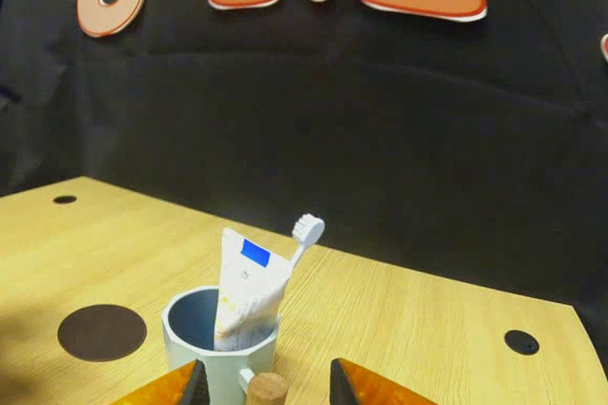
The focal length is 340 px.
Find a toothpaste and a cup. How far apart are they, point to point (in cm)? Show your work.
Toothpaste: pixel (253, 271), depth ≈ 16.7 cm
Cup: pixel (188, 316), depth ≈ 23.6 cm
Difference in the image plane ≈ 7.2 cm
Depth difference = 23.6 - 16.7 = 6.9 cm
Straight-line distance = sqrt(difference in the image plane^2 + depth difference^2) = sqrt(7.2^2 + 6.9^2) = 10.0 cm
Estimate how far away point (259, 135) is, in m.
0.495
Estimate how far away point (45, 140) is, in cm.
66.7
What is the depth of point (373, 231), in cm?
48.3
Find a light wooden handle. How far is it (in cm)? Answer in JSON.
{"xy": [267, 389], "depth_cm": 16.1}
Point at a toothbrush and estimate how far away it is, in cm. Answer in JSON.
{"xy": [309, 227], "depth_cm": 22.2}
